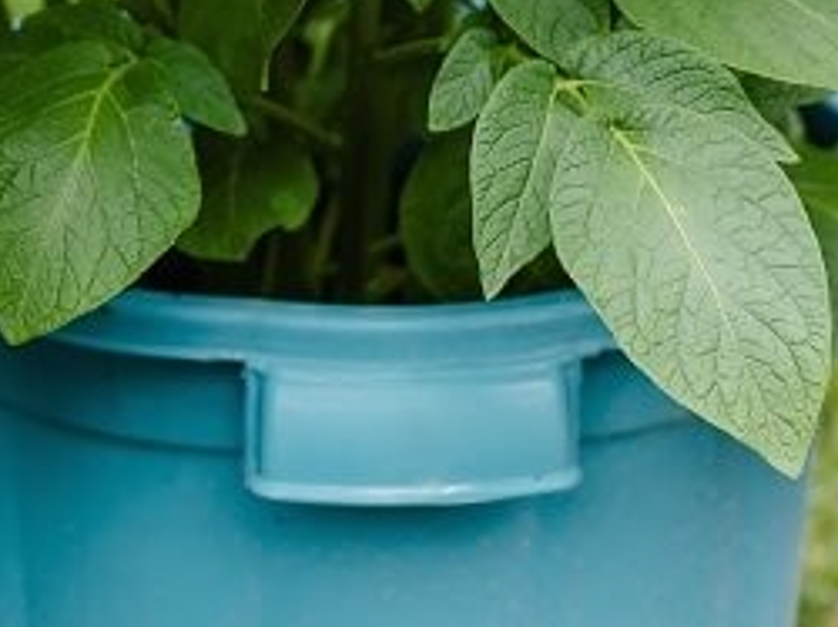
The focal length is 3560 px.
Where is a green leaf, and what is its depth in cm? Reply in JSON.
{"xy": [695, 246], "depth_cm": 130.9}
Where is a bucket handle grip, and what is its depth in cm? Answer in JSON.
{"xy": [410, 434], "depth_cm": 137.0}
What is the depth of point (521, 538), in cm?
142.8
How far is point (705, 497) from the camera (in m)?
1.486
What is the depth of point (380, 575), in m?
1.417
